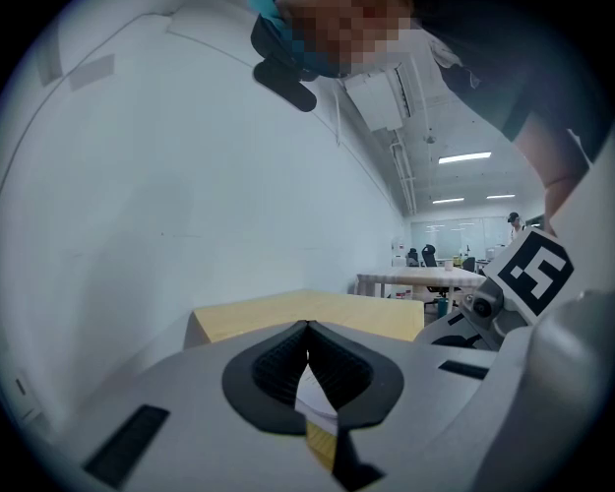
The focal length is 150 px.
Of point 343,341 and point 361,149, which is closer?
point 343,341

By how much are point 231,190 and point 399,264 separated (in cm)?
332.0

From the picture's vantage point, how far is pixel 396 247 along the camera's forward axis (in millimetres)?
2966

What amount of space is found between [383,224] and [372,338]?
8.978 feet

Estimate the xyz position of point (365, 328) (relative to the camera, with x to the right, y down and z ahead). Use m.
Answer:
(0.148, 0.209, 0.335)

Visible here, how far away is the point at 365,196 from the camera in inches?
70.68

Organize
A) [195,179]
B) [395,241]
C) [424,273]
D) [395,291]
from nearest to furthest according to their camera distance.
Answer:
[195,179]
[424,273]
[395,291]
[395,241]

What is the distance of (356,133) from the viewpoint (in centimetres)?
182.9

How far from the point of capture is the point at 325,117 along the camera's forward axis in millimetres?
1169

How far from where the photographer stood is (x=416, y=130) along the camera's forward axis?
228.0 cm

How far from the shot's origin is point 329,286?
3.469ft

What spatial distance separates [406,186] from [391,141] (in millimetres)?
1431

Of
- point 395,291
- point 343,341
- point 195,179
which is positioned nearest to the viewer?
point 343,341

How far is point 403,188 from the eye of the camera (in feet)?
11.068

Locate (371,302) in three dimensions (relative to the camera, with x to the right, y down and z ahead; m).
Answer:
(0.252, 0.222, 0.538)

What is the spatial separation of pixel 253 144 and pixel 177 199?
0.446m

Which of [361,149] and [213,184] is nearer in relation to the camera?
[213,184]

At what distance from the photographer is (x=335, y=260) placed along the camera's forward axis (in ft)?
3.712

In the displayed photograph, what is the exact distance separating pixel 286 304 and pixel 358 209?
136.2cm

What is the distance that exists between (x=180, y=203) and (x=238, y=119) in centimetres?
50.2

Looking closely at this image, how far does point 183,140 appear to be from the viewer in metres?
0.391

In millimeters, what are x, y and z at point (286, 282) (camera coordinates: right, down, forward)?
(-108, 194, 760)

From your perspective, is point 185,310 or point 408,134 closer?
point 185,310
